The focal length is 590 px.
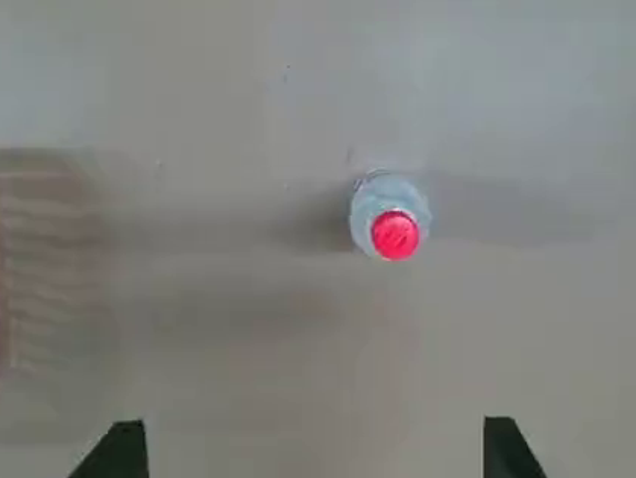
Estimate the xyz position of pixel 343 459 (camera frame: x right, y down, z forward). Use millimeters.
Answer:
(29, 239, 647)

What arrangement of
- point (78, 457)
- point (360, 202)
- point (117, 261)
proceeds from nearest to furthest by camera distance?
point (360, 202), point (117, 261), point (78, 457)

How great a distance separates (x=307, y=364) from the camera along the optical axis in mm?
633

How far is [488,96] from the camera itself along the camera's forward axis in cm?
57.0

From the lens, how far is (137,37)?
59.5 centimetres

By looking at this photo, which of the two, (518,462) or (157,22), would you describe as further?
(157,22)

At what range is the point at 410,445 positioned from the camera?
0.637 meters

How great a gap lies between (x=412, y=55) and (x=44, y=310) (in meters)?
0.472

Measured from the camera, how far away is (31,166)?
628mm

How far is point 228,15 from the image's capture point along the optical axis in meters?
0.583

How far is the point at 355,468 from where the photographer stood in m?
0.647

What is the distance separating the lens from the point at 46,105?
616 millimetres

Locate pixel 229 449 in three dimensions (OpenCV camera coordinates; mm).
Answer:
(-95, 231, 658)

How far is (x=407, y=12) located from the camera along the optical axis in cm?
56.5

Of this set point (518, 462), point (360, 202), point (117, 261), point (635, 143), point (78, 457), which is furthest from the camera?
point (78, 457)

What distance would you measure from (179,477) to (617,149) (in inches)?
22.93

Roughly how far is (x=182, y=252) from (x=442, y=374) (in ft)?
0.991

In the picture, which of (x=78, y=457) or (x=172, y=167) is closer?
(x=172, y=167)

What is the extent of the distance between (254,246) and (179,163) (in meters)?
0.115

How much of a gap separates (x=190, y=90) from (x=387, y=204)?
0.953ft

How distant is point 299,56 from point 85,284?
330 millimetres

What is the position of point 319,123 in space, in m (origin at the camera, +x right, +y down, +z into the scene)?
(0.002, -0.117, 0.591)

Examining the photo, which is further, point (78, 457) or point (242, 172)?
point (78, 457)
